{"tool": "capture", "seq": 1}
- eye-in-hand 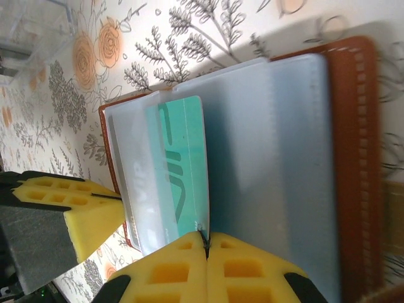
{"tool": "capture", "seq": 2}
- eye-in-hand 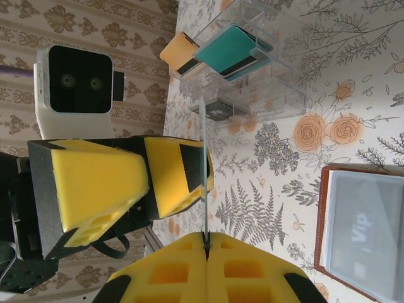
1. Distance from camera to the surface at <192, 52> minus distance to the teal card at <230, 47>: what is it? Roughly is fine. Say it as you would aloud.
Eight centimetres.
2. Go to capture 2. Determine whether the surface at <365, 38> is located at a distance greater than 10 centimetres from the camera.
Yes.
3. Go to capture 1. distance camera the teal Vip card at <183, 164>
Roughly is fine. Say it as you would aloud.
Ten centimetres.
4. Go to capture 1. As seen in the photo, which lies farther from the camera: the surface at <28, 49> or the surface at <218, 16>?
The surface at <28, 49>.
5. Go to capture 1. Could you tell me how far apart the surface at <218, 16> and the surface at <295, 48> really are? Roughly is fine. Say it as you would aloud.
Four centimetres.
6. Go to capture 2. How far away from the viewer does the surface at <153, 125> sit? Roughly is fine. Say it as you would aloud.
Seventy-seven centimetres.
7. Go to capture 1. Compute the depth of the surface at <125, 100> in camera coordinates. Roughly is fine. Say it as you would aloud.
Fifteen centimetres.
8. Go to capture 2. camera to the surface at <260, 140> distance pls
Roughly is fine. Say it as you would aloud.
Thirty-four centimetres.
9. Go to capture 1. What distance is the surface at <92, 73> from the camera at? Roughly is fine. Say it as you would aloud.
Eighteen centimetres.
